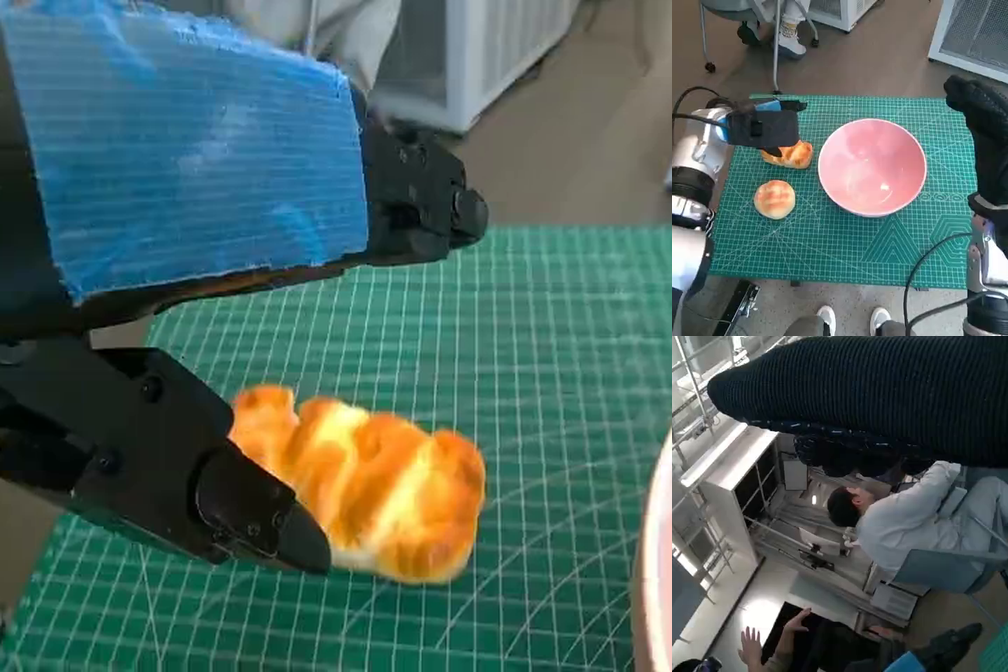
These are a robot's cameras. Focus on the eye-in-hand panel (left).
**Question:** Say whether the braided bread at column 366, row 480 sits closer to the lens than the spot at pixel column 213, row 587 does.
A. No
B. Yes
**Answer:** B

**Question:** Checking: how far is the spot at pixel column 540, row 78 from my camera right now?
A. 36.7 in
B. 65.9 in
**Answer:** B

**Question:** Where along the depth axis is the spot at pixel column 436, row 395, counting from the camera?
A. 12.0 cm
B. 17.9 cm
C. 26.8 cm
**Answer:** C

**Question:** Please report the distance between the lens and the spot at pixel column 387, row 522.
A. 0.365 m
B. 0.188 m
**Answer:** B

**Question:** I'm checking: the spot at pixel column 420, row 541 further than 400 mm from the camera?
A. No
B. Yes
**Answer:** A

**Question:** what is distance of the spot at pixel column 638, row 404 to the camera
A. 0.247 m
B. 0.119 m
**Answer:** A

